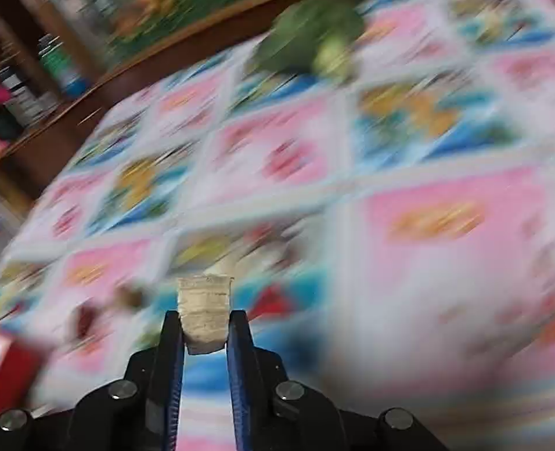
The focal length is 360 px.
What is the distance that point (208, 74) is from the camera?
491mm

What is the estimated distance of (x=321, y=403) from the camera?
0.075 meters

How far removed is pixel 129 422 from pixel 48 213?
45.0 cm

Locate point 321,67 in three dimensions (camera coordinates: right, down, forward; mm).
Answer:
(51, -158, 337)

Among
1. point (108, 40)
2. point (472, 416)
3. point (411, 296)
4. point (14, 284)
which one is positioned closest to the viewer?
point (472, 416)

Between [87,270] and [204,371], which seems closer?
[204,371]

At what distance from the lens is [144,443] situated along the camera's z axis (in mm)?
63

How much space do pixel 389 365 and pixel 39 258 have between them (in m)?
0.388

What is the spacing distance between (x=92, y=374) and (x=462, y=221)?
25.3 cm

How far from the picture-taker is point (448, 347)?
14.2 cm

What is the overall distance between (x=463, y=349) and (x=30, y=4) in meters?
1.689

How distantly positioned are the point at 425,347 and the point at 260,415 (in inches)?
4.07

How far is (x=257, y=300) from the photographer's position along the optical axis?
0.662 feet

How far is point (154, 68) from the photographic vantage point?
4.029 feet

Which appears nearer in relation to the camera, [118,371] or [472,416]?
[472,416]

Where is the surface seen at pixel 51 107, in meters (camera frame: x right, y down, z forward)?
(-1.039, -0.580, 1.375)

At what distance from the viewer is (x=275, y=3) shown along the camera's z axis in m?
1.021

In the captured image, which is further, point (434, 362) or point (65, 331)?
point (65, 331)

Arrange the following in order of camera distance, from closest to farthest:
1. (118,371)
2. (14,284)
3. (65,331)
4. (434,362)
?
(434,362) → (118,371) → (65,331) → (14,284)

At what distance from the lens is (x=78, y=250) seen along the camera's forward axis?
0.326 metres

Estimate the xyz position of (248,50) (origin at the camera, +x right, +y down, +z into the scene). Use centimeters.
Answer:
(-3.2, -25.4, 47.6)

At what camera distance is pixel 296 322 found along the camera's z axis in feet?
0.599

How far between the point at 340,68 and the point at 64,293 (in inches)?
13.36
